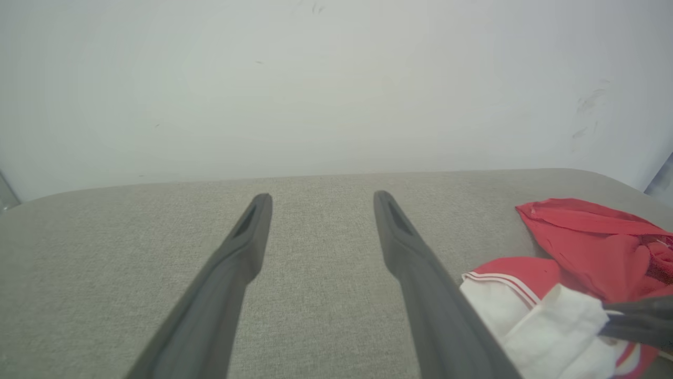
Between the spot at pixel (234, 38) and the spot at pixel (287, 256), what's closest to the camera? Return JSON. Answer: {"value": "spot at pixel (287, 256)"}
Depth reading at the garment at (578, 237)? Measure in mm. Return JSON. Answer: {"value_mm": 270}
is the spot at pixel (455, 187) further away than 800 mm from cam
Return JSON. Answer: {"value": false}
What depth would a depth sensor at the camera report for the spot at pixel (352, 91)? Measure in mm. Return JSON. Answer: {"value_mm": 526}
